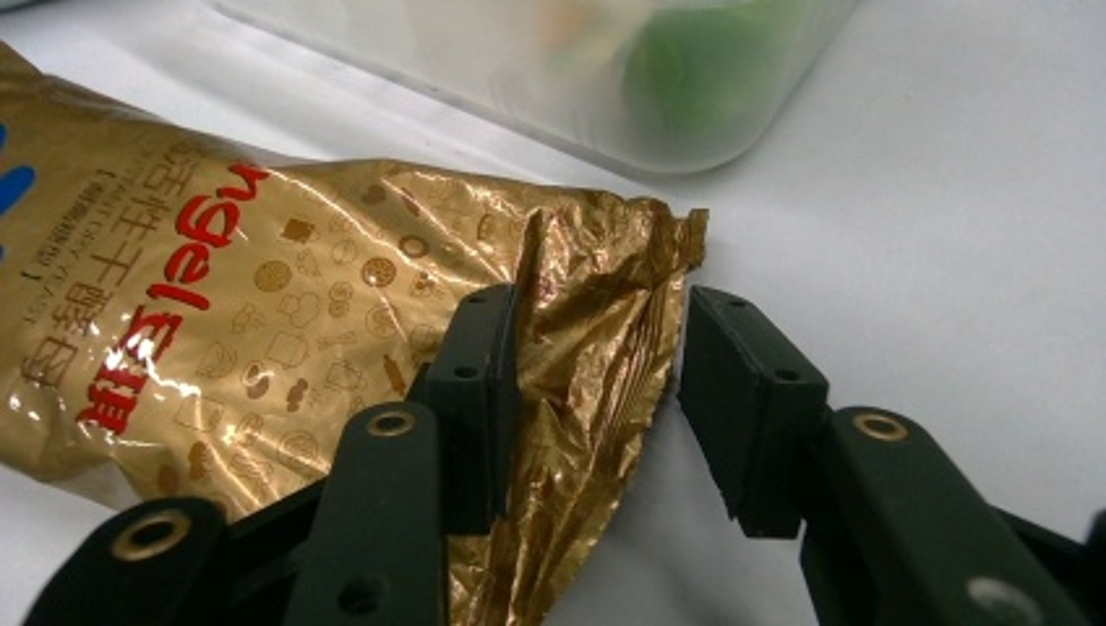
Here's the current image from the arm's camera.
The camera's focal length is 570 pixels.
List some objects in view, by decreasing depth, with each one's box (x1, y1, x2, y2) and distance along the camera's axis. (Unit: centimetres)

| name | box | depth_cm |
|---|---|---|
| translucent plastic container | [214, 0, 856, 172] | 11.1 |
| green object | [623, 0, 806, 136] | 10.1 |

